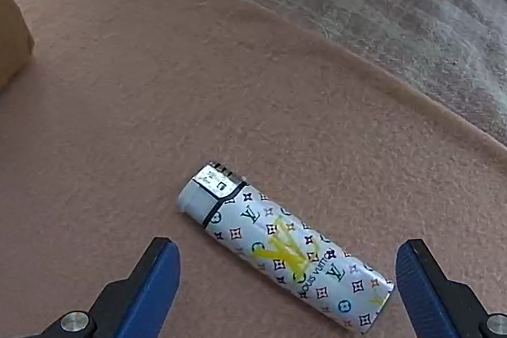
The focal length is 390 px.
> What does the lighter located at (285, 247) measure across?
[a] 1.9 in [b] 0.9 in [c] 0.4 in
[b] 0.9 in
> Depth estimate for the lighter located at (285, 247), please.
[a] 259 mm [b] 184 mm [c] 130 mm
[c] 130 mm
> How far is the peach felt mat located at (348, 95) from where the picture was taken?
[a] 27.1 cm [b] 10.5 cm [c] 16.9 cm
[c] 16.9 cm
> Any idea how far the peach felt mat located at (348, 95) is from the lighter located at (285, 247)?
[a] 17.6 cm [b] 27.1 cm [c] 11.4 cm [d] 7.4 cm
[d] 7.4 cm
